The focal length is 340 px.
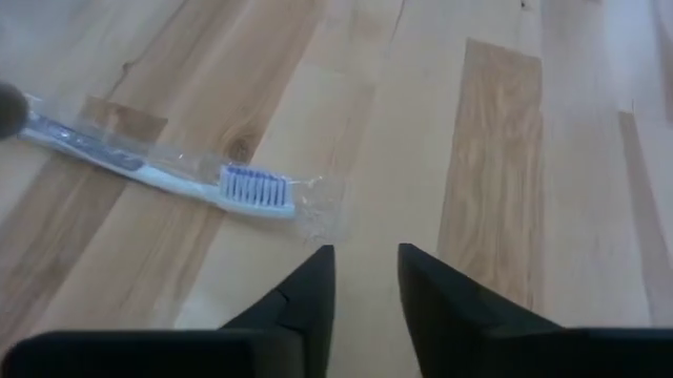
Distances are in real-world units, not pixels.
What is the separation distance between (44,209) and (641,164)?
0.276 meters

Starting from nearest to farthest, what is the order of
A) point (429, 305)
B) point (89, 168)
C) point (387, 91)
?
1. point (429, 305)
2. point (89, 168)
3. point (387, 91)

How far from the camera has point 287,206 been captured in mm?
133

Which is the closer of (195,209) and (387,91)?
(195,209)

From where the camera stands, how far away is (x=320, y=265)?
0.086 m

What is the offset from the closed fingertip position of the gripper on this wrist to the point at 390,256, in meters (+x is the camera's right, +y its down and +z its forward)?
(0.011, 0.007, 0.028)

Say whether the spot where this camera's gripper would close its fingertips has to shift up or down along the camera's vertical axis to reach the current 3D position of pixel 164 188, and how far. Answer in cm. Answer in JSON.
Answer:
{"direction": "up", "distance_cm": 2.1}

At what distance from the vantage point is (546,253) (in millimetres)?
145

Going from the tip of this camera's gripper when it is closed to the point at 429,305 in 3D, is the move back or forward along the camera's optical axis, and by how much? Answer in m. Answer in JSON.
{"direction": "back", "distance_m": 0.031}

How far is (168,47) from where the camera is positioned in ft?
0.580

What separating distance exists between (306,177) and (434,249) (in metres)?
0.062

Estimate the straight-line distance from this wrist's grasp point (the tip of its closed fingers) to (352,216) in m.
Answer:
0.036

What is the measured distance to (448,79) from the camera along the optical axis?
0.187 m

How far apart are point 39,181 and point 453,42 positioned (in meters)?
0.218

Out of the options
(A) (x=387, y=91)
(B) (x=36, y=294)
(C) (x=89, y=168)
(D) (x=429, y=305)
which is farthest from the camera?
(A) (x=387, y=91)

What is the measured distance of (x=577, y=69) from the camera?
0.201 meters

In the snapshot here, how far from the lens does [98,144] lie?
14.5 centimetres

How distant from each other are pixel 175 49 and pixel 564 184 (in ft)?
0.679

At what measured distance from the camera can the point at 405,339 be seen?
124mm

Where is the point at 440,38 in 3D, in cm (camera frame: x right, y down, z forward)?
(6.0, -9.2, 20.1)

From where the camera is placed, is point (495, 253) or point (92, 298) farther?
point (495, 253)

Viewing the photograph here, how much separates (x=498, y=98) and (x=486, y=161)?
44 millimetres

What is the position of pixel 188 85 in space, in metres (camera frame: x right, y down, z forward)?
(-0.074, -0.053, 0.167)

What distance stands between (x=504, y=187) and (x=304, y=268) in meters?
0.115

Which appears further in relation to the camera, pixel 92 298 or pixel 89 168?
pixel 89 168

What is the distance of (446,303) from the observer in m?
0.069

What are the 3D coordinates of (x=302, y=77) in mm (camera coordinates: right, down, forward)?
(-19, -60, 177)
